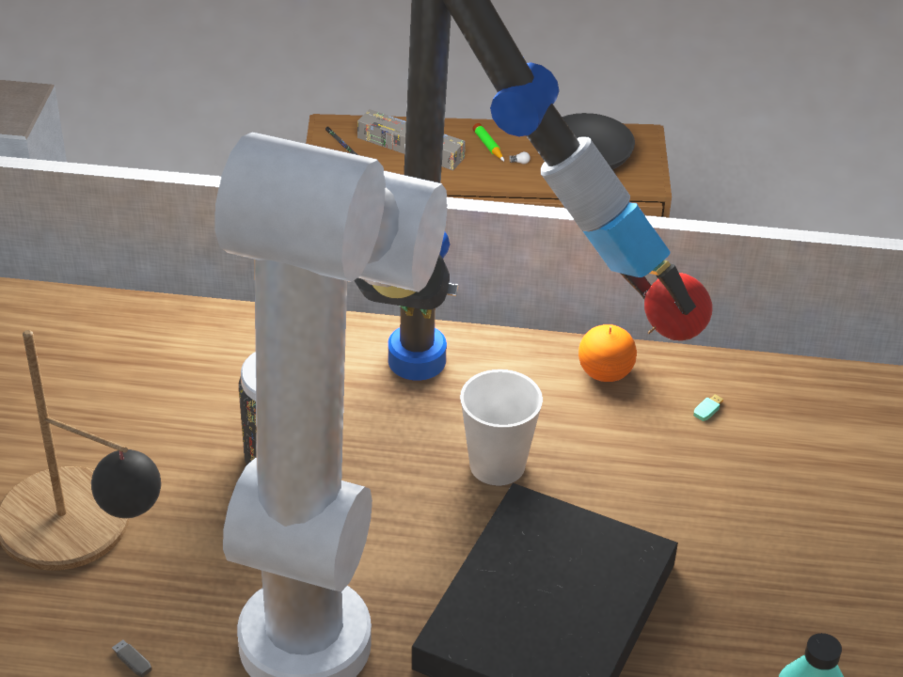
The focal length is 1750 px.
Q1. How far away from the viewer does the plug located at x=707, y=408 sit? Round it.
A1. about 2.0 meters

Q2. How far into the scene is the cup located at x=499, y=405, counting from the camera? Round it.
A2. about 1.9 meters

Q3. Is the point at x=55, y=117 nearer to the camera than the ball located at x=126, y=484, or the other way round?
A3. the ball located at x=126, y=484

Q4. Can you tell me which is farther away, the point at x=498, y=319 or the point at x=388, y=160?
A4. the point at x=388, y=160

Q5. Work out how far the point at x=404, y=357 is from the camera's viewpoint. Round it.
A5. about 2.0 meters

Q6. need distance the point at x=3, y=441 to the cup located at x=499, y=405
Round it.
A6. about 0.6 meters

Q7. The point at x=604, y=372 — depth? Round it.
A7. about 2.0 meters

Q8. distance from camera to the point at x=513, y=625? Round it.
A8. about 1.7 meters

